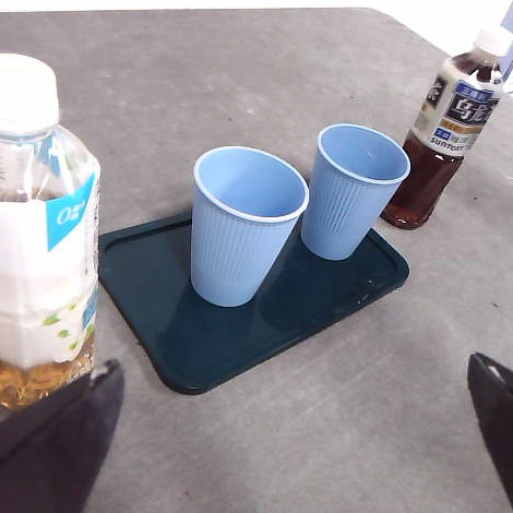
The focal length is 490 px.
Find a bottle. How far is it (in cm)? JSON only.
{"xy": [21, 179], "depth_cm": 19.9}
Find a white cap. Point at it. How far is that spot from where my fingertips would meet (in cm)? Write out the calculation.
Where the fingertips would meet: at (301, 370), depth ≈ 12.3 cm
White cap: at (13, 98), depth ≈ 18.2 cm
Forward = object depth - fingertip depth = 18.2 - 12.3 = 5.9 cm
Right of the fingertips ≈ -10.5 cm
Down from the fingertips ≈ -8.6 cm
Straight-line distance = sqrt(forward^2 + right^2 + down^2) = sqrt(5.9^2 + (-10.5)^2 + (-8.6)^2) = 14.8 cm
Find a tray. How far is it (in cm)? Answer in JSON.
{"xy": [200, 344], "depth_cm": 37.0}
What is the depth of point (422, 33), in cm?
127.9
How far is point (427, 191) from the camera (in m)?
0.514
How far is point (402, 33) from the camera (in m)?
1.031
